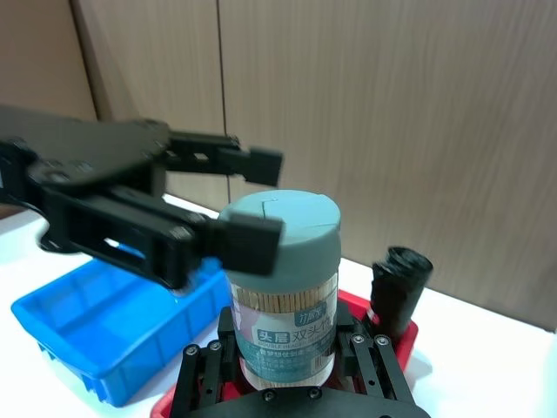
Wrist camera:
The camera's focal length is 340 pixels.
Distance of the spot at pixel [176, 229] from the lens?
The depth is 9.7 cm.
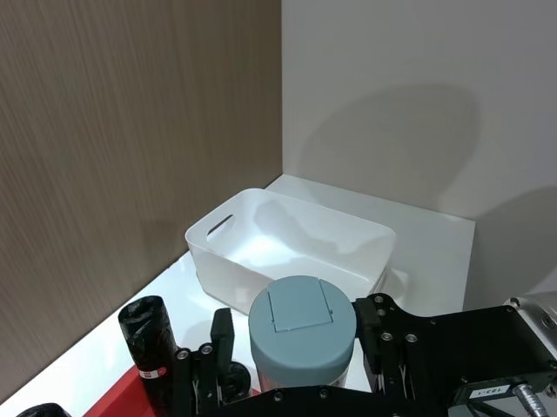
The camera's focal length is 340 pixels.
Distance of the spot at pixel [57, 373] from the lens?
The depth is 47.6 cm.
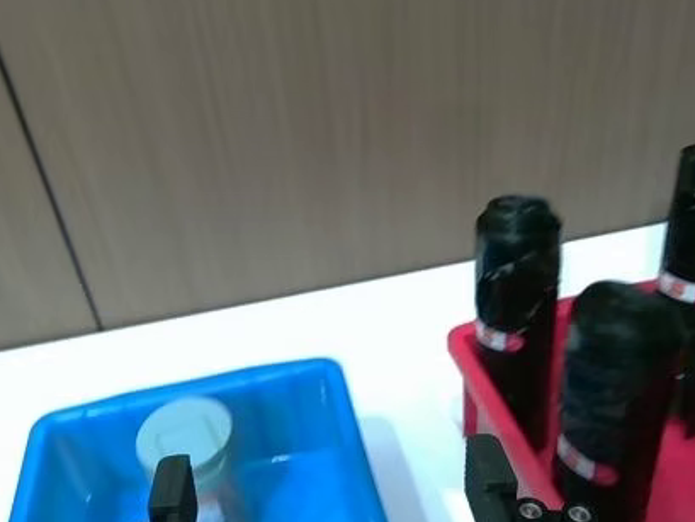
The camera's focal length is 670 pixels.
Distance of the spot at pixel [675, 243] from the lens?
The depth is 37.8 cm.
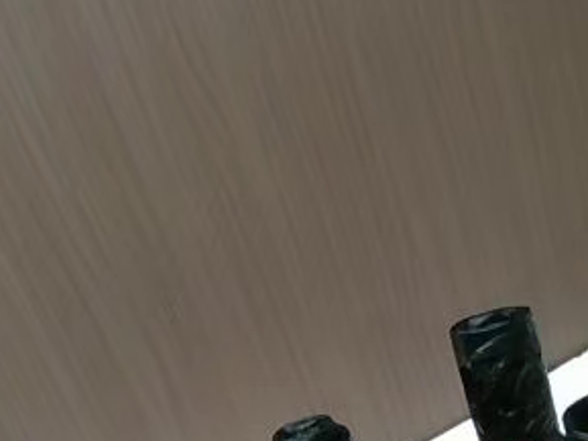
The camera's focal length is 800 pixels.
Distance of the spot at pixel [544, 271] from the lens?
The depth is 66.4 cm.
